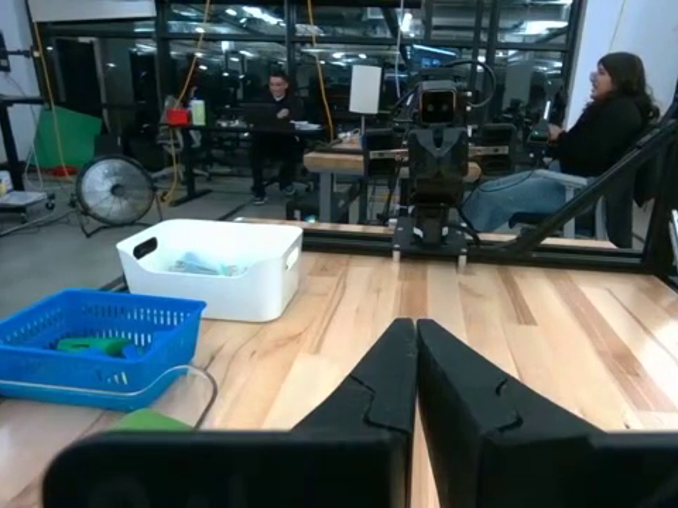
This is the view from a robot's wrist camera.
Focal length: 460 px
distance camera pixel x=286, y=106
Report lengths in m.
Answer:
3.857 metres
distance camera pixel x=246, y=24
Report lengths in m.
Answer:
4.323 metres
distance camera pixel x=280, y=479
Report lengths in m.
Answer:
0.036 metres
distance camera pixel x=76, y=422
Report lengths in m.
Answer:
0.370 metres
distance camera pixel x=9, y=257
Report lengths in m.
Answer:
3.208 metres
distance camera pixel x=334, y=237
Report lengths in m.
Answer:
0.822 metres
